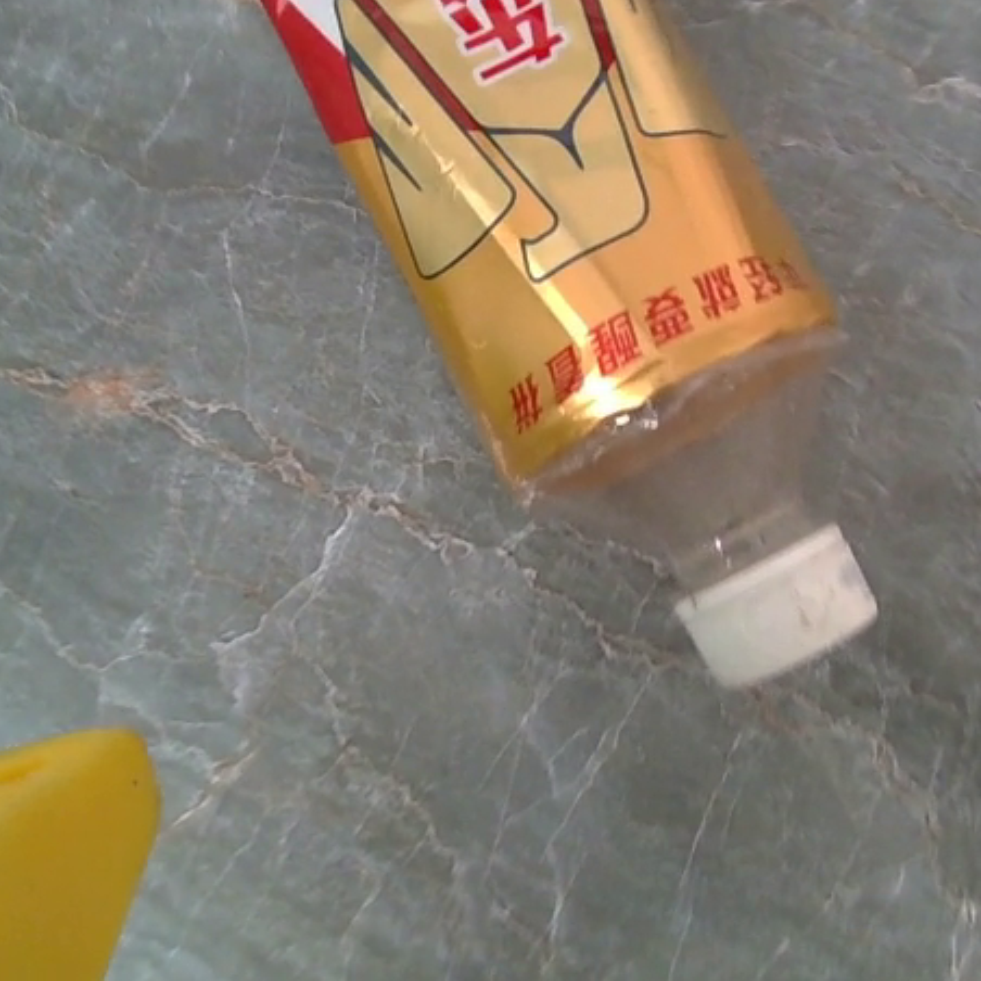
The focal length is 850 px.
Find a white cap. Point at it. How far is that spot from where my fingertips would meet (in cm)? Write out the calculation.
Where the fingertips would meet: pixel (576, 772), depth ≈ 9.3 cm
White cap: pixel (784, 610), depth ≈ 12.9 cm
Ahead = object depth - fingertip depth = 12.9 - 9.3 = 3.6 cm
Right of the fingertips ≈ 3.2 cm
Down from the fingertips ≈ -1.1 cm
Distance = √(ahead² + right² + down²) = √(3.6² + 3.2² + (-1.1)²) = 4.9 cm
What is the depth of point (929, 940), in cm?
16.2
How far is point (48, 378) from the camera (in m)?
0.185
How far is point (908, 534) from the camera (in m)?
0.178
